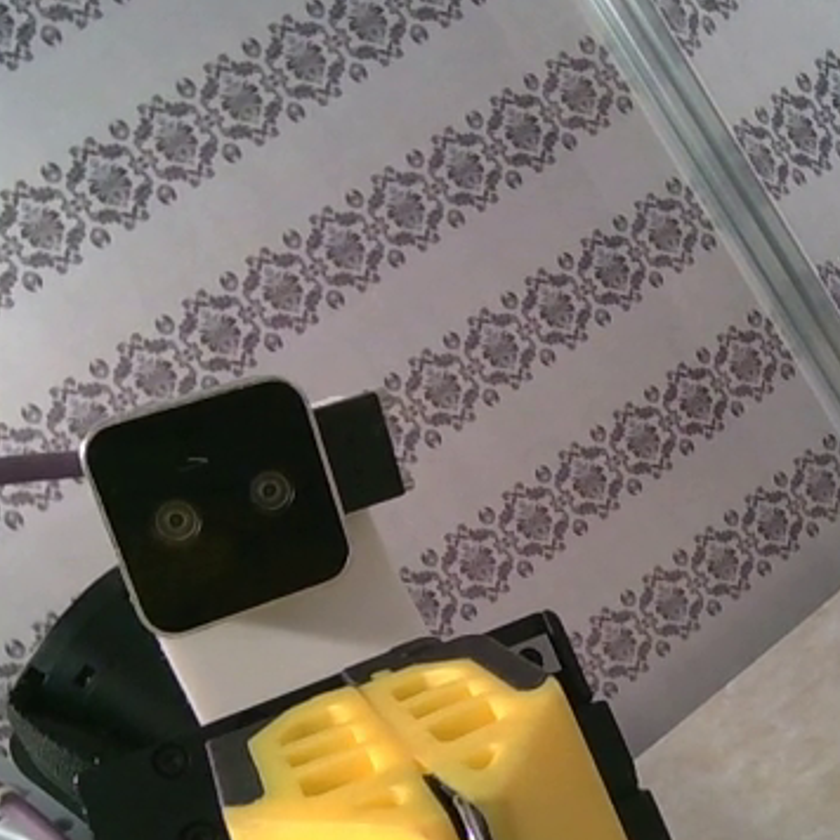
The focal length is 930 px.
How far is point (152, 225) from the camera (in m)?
0.708
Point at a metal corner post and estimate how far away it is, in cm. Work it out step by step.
Position in the image: (772, 263)
Opposite edges: (738, 259), (786, 229)
Size in the image = √((786 - 738)² + (259 - 229)²) = 57 px
Physical size ≈ 4.6 cm
Distance = focal length × physical size / size in the image = 930 × 4.6 / 57 = 75.1 cm
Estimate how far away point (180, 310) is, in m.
0.717
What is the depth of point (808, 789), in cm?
59.5
